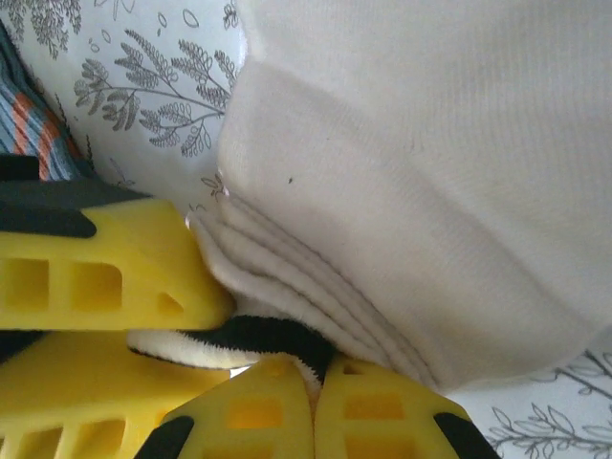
farther item, the spot at (69,261) vs the spot at (241,166) ... spot at (241,166)
farther item, the spot at (218,77) vs the spot at (54,260) ... spot at (218,77)
farther item, the spot at (178,85) vs the spot at (4,312) ... spot at (178,85)
the spot at (432,299) z distance from camera (mm) ... 78
direct distance the spot at (178,85)–the spot at (4,312) (mm) ... 76
